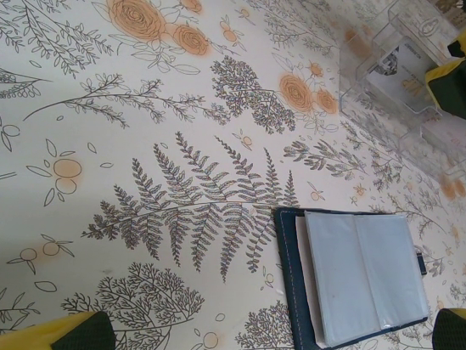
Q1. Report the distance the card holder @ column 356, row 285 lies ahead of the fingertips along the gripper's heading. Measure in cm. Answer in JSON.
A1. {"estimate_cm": 13.3}

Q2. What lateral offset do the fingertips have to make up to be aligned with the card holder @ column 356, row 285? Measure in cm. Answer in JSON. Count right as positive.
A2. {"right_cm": 6.8}

